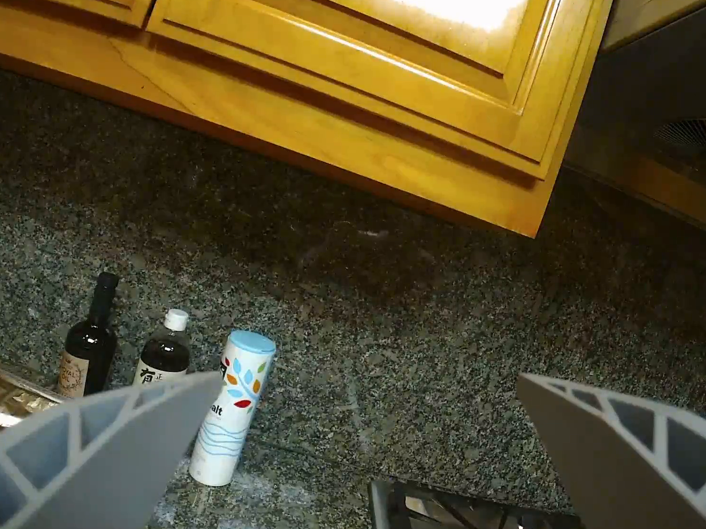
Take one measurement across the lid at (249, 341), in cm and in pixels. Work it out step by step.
Actual span ≈ 6.5 cm
Opposite edges: (230, 334), (274, 350)
Span in pixels = √((274 - 230)² + (350 - 334)²) = 47 px
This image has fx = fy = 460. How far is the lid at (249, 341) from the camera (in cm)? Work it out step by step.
Distance = focal length · actual span / span in pixels = 460 · 6.5 / 47 = 63.6 cm
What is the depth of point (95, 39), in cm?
40.6
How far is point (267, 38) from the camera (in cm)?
40.6
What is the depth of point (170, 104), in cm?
42.5
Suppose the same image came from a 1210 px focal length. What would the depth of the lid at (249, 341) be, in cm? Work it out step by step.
Distance = focal length · actual span / span in pixels = 1210 · 6.5 / 47 = 167.3 cm
